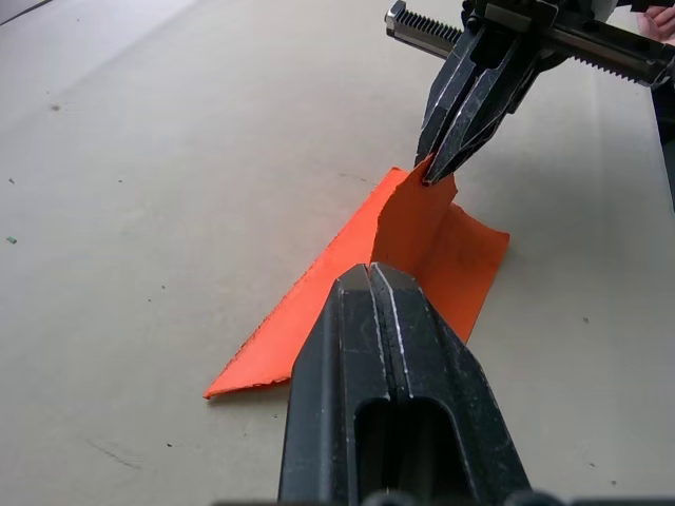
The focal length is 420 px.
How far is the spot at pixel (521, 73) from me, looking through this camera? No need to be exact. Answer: Around 0.16 metres
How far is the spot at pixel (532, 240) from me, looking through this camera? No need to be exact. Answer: Around 0.22 metres
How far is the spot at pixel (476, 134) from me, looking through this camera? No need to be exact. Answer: Around 0.16 metres
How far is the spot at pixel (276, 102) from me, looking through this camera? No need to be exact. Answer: Around 0.23 metres
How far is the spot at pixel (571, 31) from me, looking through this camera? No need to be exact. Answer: Around 0.16 metres
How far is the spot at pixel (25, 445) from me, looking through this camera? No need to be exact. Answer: Around 0.12 metres
